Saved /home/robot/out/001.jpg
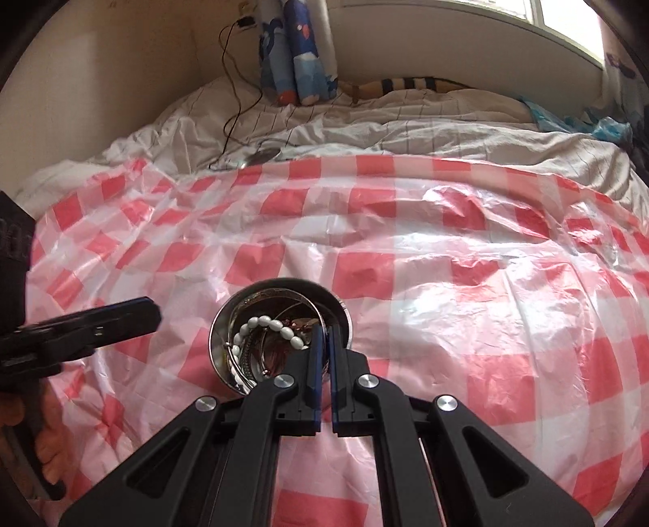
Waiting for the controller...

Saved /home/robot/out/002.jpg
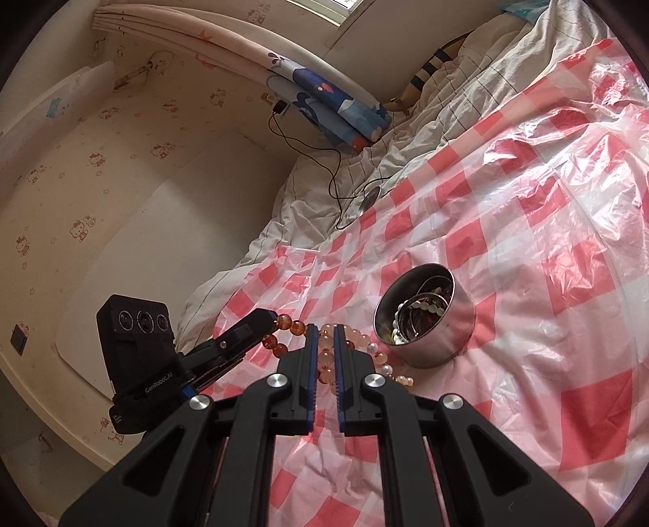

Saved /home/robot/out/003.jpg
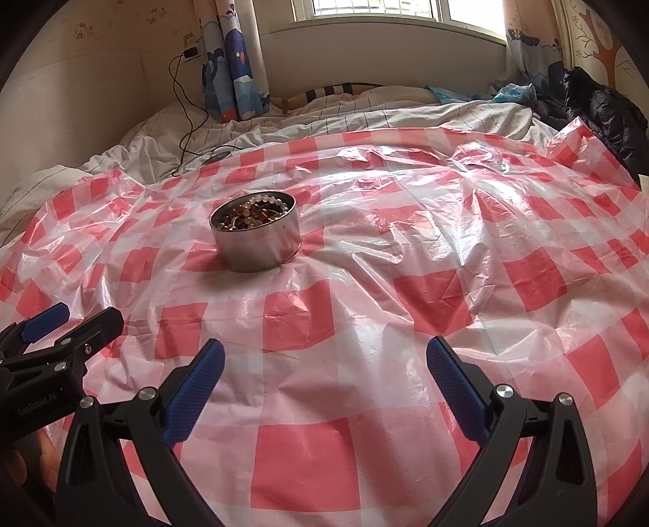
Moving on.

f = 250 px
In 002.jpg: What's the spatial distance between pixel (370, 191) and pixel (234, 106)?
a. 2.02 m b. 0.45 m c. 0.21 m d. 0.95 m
d.
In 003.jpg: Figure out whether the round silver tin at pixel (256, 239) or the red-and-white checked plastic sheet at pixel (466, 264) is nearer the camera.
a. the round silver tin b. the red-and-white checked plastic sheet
b.
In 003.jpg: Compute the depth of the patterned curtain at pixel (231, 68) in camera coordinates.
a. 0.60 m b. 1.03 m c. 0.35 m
a.
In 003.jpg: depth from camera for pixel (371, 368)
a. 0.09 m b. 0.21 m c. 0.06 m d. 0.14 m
d.
